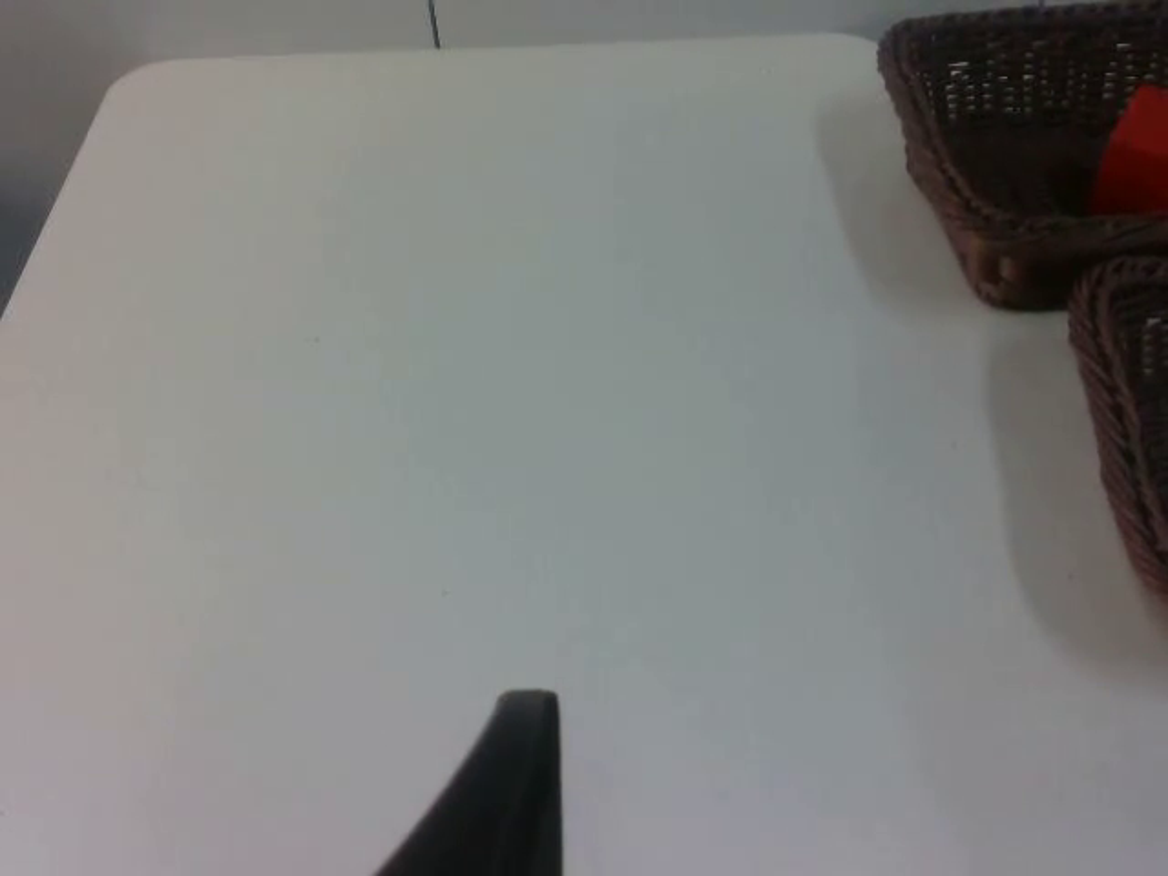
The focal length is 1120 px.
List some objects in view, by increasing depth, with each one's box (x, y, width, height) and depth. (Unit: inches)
brown wicker basket: [1069, 257, 99, 336]; 19.3 in
brown wicker basket: [880, 2, 288, 306]; 25.0 in

